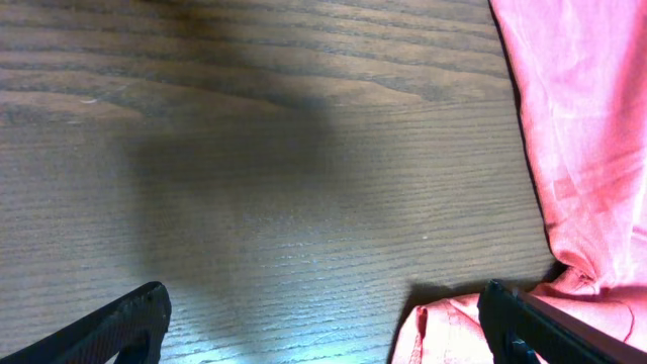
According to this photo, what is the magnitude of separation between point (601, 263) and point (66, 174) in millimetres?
322

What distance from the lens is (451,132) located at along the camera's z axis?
20.8 cm

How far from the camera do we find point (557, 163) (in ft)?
0.72

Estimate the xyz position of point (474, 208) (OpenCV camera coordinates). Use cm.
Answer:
(9.3, 1.7, 20.6)

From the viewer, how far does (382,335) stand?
18.5 centimetres

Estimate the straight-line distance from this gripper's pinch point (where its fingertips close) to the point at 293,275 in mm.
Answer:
86

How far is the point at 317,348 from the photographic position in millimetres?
176

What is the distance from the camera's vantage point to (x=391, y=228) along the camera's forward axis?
19.3cm

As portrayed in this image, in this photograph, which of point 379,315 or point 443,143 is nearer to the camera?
point 379,315

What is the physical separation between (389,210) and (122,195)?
0.470ft

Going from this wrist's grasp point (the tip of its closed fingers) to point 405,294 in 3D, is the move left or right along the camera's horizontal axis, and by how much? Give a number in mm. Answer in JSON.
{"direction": "right", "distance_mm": 47}

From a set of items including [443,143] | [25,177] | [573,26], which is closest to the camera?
[25,177]

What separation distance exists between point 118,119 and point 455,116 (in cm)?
19.5

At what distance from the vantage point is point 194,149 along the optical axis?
0.17 meters

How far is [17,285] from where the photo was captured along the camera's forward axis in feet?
0.50

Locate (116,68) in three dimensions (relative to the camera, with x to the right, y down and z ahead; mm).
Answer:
(-110, -60, 170)

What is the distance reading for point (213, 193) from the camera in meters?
0.17

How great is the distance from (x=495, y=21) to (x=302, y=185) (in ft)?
0.58

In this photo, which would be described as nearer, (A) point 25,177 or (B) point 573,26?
(A) point 25,177

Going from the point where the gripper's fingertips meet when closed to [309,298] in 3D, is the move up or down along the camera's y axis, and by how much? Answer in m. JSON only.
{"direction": "down", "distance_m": 0.029}

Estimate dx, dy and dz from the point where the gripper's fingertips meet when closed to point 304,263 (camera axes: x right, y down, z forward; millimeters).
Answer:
(-11, 11, 85)

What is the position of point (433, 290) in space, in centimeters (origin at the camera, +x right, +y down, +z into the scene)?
(6.3, 6.4, 19.4)

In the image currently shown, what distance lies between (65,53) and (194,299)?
142 mm

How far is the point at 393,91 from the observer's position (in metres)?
0.20

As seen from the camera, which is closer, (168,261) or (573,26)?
(168,261)

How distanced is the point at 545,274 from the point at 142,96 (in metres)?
0.26

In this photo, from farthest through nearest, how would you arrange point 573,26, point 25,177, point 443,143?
point 573,26 > point 443,143 > point 25,177
